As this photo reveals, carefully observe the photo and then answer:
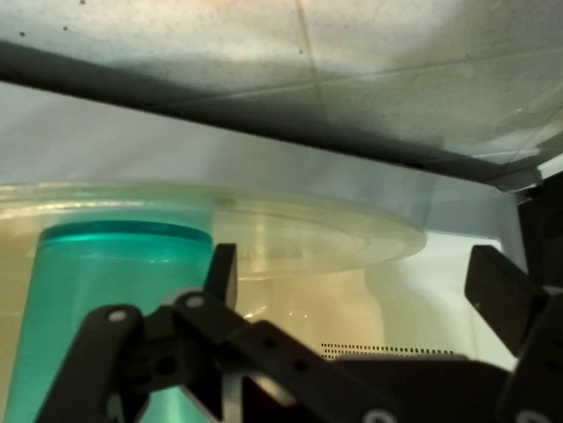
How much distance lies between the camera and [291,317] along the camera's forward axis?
430 millimetres

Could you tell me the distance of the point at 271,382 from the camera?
0.081 m

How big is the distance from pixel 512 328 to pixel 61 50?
6.71 inches

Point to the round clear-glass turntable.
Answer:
(301, 241)

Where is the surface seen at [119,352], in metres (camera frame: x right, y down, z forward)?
(-0.036, 0.031, 0.094)

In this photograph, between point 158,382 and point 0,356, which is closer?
point 158,382

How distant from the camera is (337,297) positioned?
0.378 m

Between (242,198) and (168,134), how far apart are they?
1.37 inches

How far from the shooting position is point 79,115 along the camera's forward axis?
0.444 feet

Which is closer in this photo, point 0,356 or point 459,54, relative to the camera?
point 459,54

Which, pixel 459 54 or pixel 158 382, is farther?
pixel 459 54

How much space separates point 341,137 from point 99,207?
0.129 meters

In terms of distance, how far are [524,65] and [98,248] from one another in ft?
0.556

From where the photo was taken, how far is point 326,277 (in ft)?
1.262

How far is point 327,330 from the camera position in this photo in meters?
0.393

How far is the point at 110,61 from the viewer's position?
15.1 cm

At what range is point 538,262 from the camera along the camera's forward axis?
0.777 ft

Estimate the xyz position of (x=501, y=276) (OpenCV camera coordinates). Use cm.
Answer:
(7.0, 2.1, 13.8)
